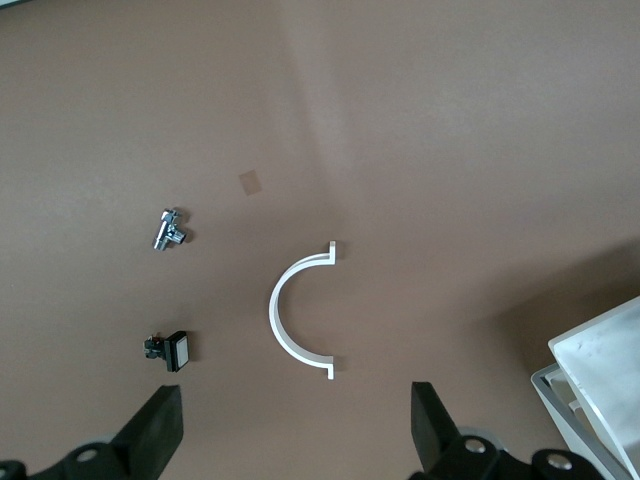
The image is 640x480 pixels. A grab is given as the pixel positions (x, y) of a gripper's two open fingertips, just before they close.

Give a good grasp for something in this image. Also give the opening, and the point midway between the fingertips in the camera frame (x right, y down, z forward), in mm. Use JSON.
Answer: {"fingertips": [[160, 350], [200, 350]], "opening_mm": 61, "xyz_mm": [-211, 156, 569]}

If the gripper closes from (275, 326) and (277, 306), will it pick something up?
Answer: No

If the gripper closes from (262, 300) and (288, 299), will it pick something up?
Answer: Yes

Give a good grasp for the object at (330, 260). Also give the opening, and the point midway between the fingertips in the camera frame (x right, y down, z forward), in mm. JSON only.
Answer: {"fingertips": [[264, 308], [285, 309]], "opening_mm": 30, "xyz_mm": [-68, 92, 551]}

